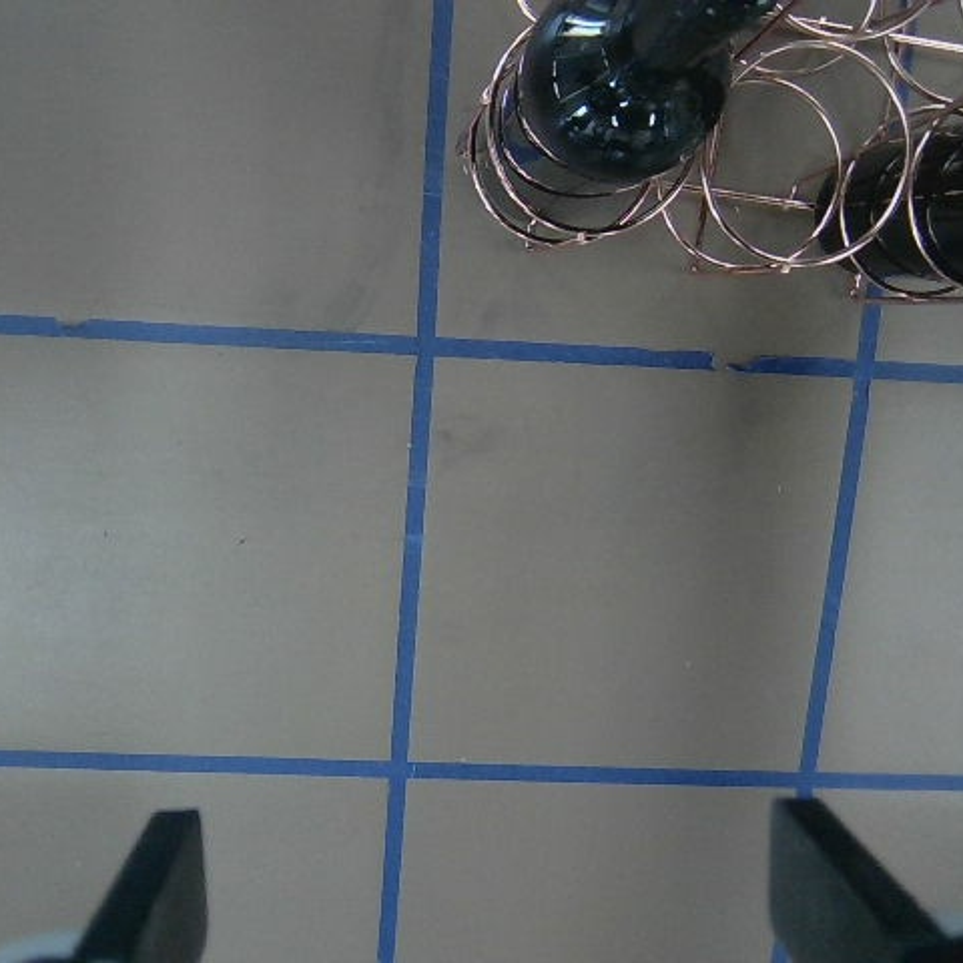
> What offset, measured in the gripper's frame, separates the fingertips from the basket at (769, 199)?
The fingertips need to go 170 millimetres to the right, 173 millimetres up and 331 millimetres forward.
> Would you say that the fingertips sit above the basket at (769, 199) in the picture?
No.
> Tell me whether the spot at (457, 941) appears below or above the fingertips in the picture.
The spot at (457, 941) appears below the fingertips in the picture.
